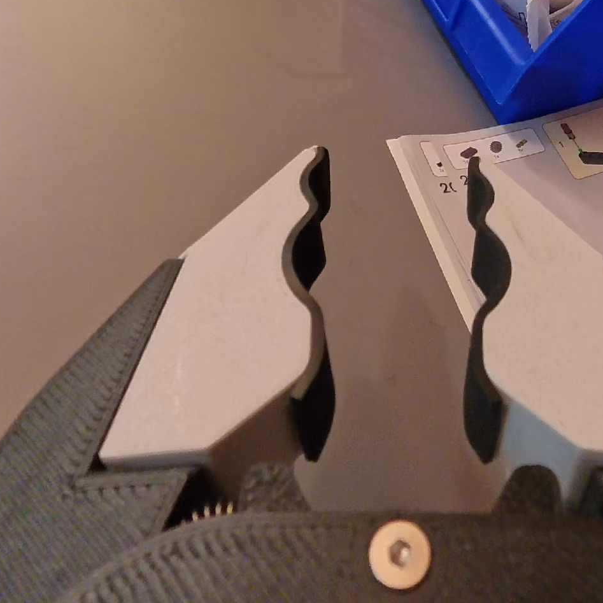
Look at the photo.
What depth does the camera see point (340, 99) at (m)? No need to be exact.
About 0.25 m
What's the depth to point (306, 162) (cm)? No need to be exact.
About 12 cm
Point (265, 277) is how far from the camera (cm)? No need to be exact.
About 9 cm
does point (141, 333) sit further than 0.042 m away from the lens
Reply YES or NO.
YES
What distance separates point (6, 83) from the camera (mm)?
About 228 mm
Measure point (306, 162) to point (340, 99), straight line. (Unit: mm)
About 147 mm
